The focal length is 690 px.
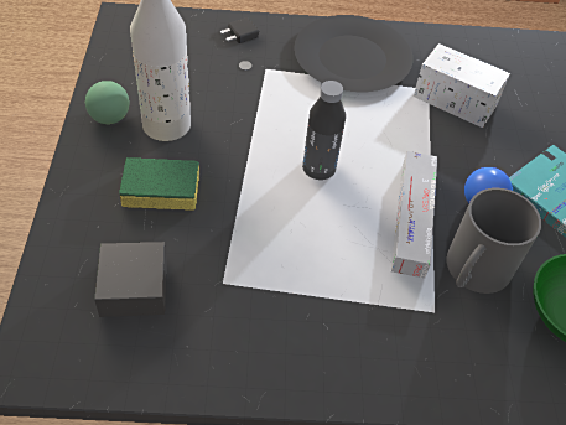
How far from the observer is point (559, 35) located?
1289mm

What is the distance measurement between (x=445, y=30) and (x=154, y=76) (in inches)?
23.61

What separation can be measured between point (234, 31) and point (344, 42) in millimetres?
199

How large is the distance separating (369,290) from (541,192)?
0.315 meters

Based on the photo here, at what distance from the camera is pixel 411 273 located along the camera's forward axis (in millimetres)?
933

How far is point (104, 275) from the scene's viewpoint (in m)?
0.856

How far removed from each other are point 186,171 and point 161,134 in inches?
3.96

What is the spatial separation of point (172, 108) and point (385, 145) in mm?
338

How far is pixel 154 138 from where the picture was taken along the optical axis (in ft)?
3.475

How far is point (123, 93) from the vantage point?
1.041m

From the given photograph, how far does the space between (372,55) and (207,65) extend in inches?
11.50

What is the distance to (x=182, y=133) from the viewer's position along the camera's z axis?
1063 millimetres

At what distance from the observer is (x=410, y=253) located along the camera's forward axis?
91.8cm

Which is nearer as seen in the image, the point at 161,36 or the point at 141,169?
the point at 161,36

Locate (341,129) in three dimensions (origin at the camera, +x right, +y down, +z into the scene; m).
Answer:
(0.081, -0.116, 0.958)

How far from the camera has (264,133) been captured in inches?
42.66

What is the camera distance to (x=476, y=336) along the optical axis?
0.890 meters

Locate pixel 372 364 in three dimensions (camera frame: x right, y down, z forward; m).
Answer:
(0.110, 0.188, 0.856)

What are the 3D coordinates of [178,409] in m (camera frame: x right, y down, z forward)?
(-0.121, 0.228, 0.806)
